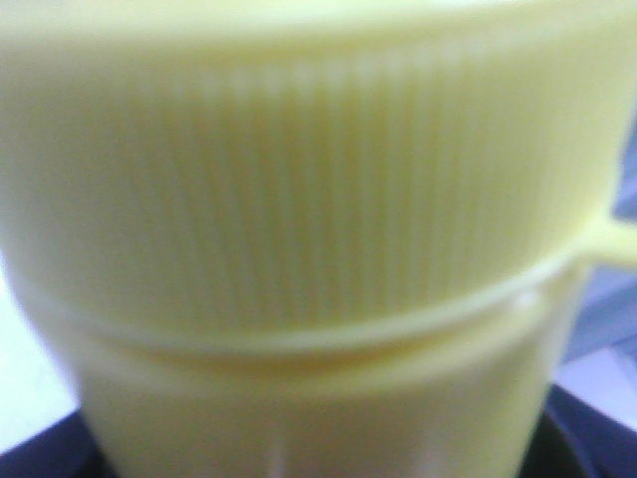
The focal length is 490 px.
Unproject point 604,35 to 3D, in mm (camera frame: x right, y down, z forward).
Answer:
(56, -37, 96)

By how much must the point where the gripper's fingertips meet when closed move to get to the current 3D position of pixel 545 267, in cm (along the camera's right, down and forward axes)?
(5.2, -2.2, 0.2)

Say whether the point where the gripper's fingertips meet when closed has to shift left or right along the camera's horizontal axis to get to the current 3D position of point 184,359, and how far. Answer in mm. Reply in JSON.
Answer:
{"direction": "left", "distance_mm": 21}

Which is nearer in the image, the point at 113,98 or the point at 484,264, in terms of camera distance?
the point at 113,98

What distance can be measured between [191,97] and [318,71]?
0.017 metres

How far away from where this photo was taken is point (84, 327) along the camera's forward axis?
75 millimetres

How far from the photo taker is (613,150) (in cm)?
12.8

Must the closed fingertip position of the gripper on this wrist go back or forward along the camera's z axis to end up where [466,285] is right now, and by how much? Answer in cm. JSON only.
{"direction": "back", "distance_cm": 3.0}

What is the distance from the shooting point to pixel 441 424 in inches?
2.86

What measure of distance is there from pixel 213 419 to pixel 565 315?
10.5cm

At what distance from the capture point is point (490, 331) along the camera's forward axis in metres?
0.090

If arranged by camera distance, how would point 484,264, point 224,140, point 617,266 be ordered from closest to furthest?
point 224,140 < point 484,264 < point 617,266

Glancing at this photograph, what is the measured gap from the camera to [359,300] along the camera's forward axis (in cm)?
7.3

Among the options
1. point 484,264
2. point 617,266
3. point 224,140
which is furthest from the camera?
point 617,266

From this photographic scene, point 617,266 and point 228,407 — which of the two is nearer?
point 228,407

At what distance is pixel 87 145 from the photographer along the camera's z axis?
6.6 centimetres

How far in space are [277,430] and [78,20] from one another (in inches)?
2.65

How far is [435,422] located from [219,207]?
0.045 meters

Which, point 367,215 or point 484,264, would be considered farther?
point 484,264

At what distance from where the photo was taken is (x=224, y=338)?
0.071m

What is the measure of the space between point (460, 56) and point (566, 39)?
0.030 meters

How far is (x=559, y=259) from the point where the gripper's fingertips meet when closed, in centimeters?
6.5

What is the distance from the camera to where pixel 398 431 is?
0.071 metres

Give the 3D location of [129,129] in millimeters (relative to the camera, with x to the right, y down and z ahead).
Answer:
(-24, -13, 65)

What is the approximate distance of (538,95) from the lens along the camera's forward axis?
3.36 inches

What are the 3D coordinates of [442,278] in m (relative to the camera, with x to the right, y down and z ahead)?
(0.021, 0.008, 0.081)
